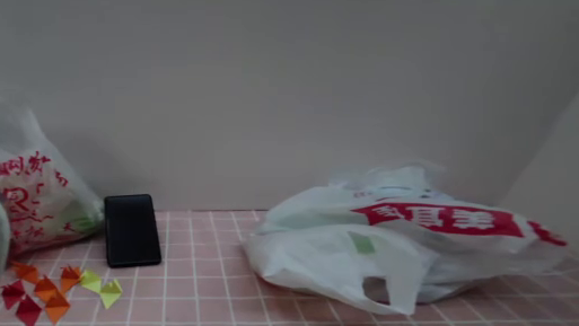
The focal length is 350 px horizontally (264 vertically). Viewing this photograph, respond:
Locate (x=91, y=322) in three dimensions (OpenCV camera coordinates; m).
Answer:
(-0.206, 0.225, 0.307)

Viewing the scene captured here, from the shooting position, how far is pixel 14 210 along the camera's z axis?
0.337 meters

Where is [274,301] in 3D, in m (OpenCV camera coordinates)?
(-0.008, 0.215, 0.406)

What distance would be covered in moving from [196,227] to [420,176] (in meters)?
0.369

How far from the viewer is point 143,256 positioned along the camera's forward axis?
43.8 centimetres

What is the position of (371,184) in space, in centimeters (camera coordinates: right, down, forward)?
(12.3, 5.0, 63.5)

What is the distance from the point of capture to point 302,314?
0.391 metres

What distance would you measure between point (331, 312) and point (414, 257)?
0.394 ft

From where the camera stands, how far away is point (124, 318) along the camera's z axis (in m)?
0.326

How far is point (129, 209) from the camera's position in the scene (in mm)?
508

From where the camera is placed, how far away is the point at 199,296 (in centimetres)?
38.7

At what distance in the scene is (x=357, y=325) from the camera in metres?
0.389

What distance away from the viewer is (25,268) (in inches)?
14.13

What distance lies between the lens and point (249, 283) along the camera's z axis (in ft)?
1.414

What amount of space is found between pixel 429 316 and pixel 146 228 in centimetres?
38.4
